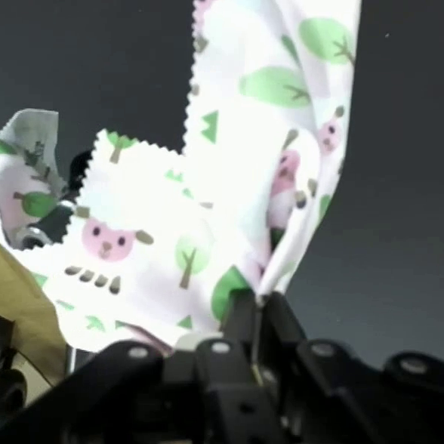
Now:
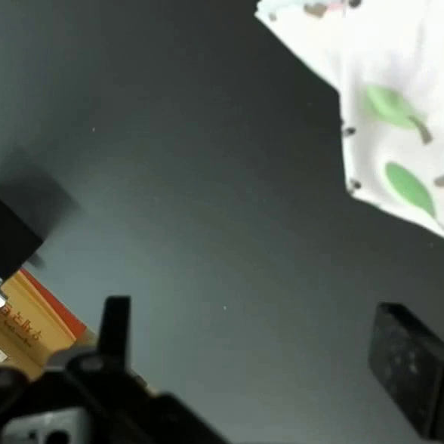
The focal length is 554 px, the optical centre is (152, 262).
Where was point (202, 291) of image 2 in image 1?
[325, 316]
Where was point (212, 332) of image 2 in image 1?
[336, 337]
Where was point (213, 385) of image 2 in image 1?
hidden
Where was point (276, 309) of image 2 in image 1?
[366, 312]
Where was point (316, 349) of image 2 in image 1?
[394, 325]
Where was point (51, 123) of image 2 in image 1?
hidden
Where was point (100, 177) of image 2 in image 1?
hidden
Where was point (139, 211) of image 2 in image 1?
hidden
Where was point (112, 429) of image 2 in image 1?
on the gripper
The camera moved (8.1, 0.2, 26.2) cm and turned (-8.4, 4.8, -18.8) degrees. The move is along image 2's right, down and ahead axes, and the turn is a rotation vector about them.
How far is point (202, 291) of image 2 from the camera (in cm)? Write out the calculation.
Match in image 1: (325, 316)
Lens distortion: small
Without the rotation = (325, 316) rotated by (8.4, -4.8, 18.8) degrees = (262, 280)
Disparity in x = 262 - 202 = 60 px
Pixels from centre = 262 - 152 = 110 px
Depth = (focal length × move right - pixels from centre × move ahead) / disparity = (554 × 8.1 - 110 × 26.2) / 60 = (4487.4 - 2882) / 60 = 1605.4 / 60 = 26.8 cm
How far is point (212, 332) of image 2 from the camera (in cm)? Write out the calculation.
Match in image 1: (336, 337)
Lens distortion: small
Without the rotation = (336, 337) rotated by (8.4, -4.8, 18.8) degrees = (265, 302)
Disparity in x = 265 - 212 = 53 px
Pixels from centre = 265 - 152 = 113 px
Depth = (focal length × move right - pixels from centre × move ahead) / disparity = (554 × 8.1 - 113 × 26.2) / 53 = (4487.4 - 2960.6) / 53 = 1526.8 / 53 = 28.8 cm
